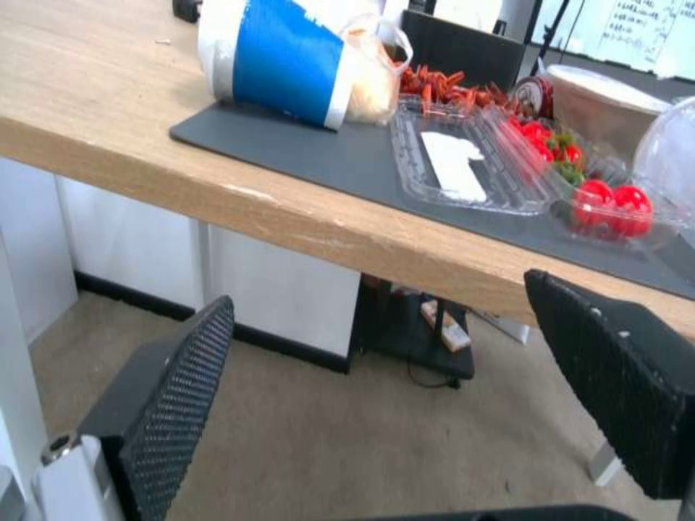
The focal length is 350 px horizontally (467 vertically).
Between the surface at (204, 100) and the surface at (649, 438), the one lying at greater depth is the surface at (204, 100).
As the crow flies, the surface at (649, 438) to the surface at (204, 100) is 33.6 centimetres.
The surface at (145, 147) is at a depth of 22.6 centimetres.
